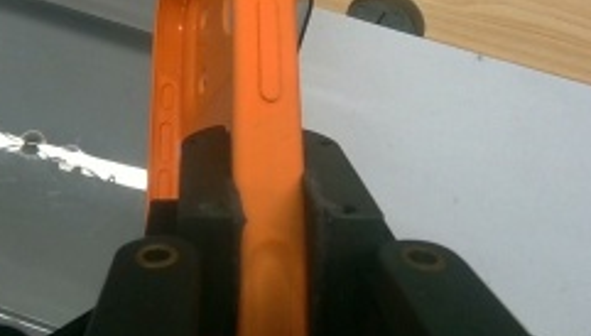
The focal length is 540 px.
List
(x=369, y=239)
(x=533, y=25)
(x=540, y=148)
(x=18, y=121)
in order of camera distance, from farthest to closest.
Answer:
(x=533, y=25)
(x=540, y=148)
(x=18, y=121)
(x=369, y=239)

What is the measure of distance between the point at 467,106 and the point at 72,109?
219mm

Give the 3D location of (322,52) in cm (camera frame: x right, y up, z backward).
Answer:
(1.4, 6.6, -30.9)

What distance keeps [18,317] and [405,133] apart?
8.80 inches

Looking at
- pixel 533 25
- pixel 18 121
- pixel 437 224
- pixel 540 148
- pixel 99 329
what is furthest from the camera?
pixel 533 25

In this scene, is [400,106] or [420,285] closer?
[420,285]

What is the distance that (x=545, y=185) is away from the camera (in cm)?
31.4

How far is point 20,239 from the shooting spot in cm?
25.2

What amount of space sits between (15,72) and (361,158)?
0.195m

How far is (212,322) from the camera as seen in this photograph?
0.077 metres

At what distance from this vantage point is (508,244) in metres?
0.302

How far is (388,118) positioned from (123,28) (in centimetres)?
15.7

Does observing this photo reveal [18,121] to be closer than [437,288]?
No

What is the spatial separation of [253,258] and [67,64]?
0.243 metres

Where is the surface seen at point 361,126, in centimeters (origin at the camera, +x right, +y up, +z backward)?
(3.5, 2.3, -30.2)

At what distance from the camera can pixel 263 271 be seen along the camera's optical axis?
0.079m

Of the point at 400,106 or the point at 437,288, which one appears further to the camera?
the point at 400,106

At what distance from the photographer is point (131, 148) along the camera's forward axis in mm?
274

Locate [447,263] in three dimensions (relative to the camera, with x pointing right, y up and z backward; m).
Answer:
(0.019, -0.012, -0.073)

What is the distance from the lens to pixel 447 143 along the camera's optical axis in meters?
0.309

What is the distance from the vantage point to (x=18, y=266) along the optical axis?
0.817ft

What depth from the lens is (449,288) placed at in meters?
0.068

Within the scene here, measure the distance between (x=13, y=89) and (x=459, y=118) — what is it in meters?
0.247
